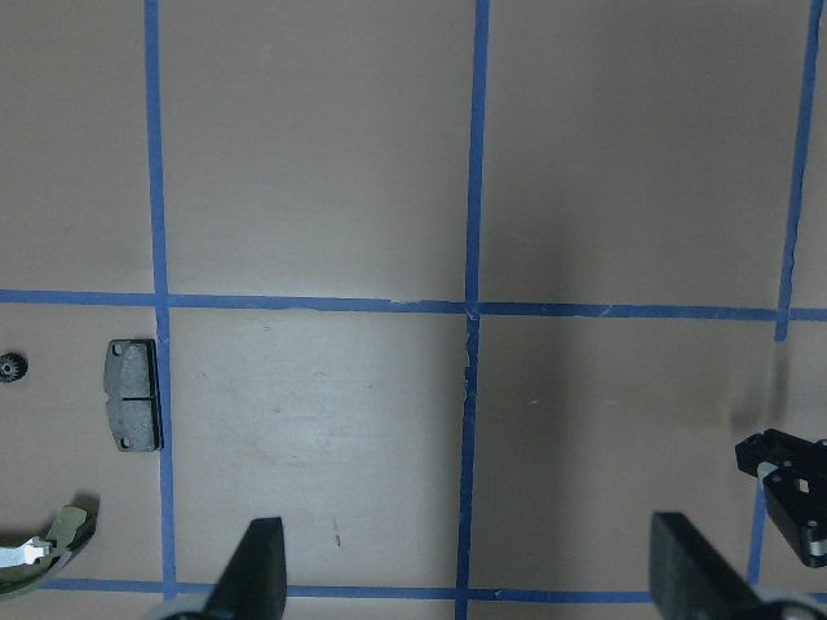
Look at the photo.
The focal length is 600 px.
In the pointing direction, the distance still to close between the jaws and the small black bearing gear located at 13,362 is 29.9 centimetres.
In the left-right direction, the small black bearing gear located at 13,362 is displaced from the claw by 32.7 centimetres left.
